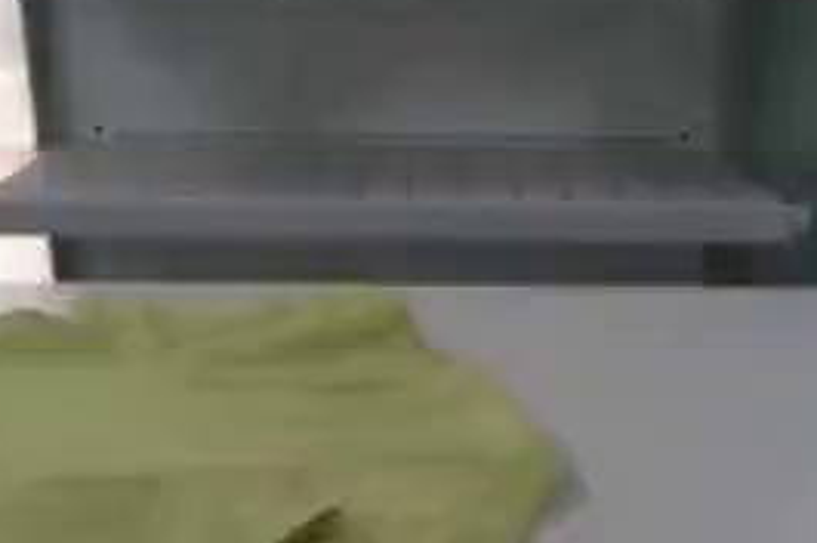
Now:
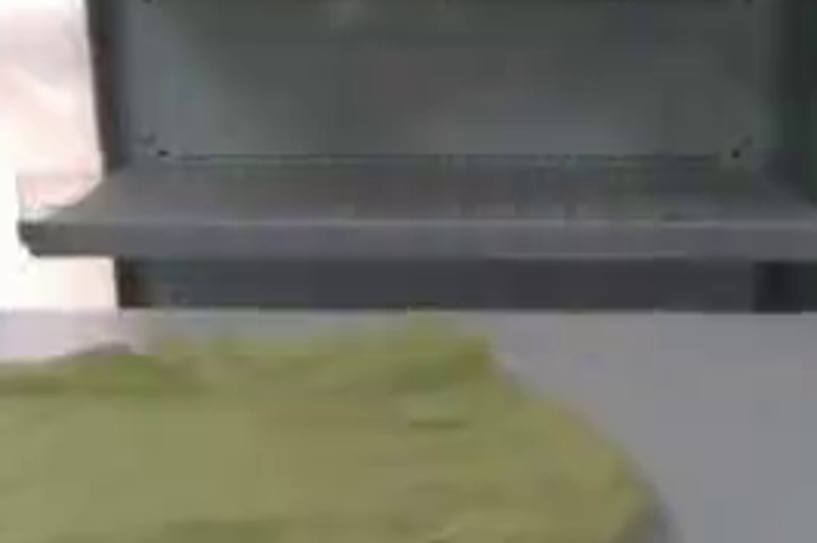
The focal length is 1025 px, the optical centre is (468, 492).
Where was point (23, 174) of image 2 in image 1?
out of view
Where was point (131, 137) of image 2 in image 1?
[67, 114]
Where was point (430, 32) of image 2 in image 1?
[373, 9]
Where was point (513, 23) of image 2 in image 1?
[458, 1]
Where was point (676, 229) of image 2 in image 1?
[621, 210]
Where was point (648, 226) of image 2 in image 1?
[593, 206]
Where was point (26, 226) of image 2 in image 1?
out of view
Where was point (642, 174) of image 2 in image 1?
[589, 155]
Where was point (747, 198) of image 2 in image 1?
[693, 180]
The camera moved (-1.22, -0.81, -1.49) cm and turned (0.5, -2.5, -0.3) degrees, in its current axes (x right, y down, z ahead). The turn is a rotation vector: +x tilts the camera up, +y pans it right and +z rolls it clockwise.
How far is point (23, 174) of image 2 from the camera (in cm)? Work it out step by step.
In image 1: out of view, so can't triangulate
Estimated depth ≈ 163.4 cm
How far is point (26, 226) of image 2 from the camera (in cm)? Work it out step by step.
In image 1: out of view, so can't triangulate
Estimated depth ≈ 110.4 cm
